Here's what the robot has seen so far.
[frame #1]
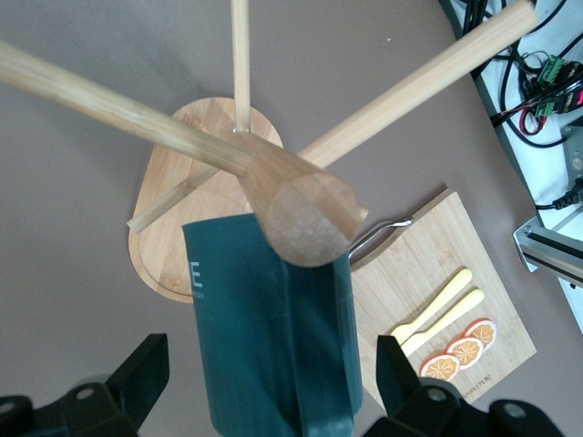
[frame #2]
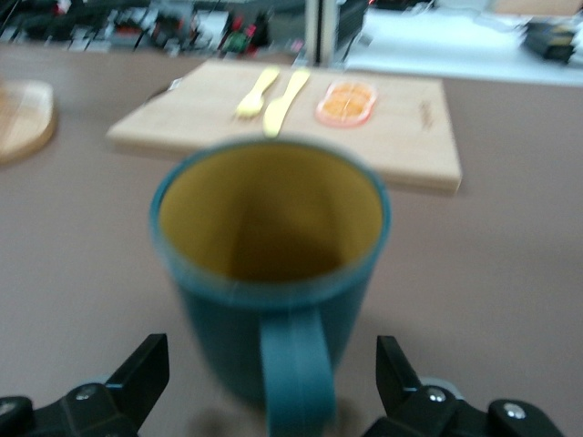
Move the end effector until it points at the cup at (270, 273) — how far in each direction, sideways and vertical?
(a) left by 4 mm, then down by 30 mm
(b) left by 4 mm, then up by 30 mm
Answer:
b
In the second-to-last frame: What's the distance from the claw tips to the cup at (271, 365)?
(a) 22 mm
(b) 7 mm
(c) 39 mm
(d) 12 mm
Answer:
c
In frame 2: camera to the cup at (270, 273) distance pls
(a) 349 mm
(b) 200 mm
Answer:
b
